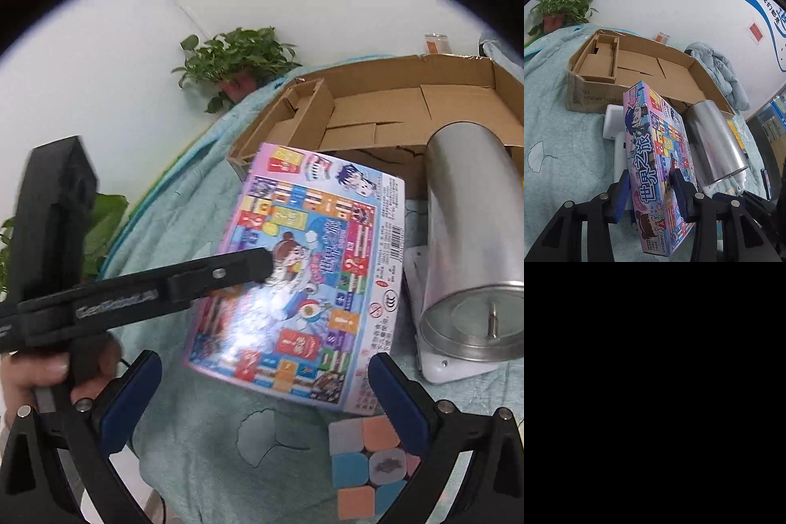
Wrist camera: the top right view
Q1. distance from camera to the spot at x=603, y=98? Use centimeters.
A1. 19.1 centimeters

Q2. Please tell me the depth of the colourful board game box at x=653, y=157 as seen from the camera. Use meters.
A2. 0.105 meters

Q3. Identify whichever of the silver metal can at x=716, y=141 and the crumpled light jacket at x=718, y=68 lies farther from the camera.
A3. the crumpled light jacket

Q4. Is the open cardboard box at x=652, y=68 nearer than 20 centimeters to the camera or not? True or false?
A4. false

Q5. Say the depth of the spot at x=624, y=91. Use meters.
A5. 0.189 meters

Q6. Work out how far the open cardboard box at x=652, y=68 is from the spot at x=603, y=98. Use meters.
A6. 0.303 meters

